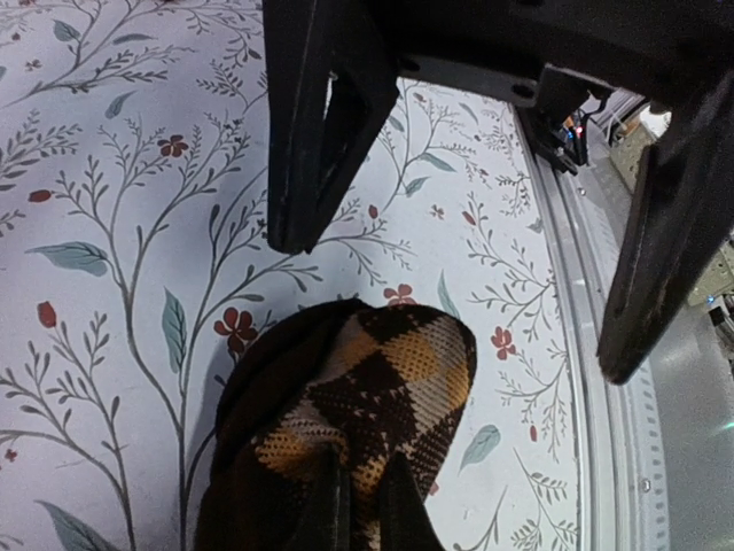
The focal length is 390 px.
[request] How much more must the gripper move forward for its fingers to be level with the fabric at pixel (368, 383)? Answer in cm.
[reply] About 1.1 centimeters.
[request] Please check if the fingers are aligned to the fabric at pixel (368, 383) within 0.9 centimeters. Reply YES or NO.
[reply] NO.
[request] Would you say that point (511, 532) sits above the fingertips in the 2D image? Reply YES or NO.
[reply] NO.
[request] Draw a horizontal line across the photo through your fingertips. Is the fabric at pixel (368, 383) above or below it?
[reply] Above.
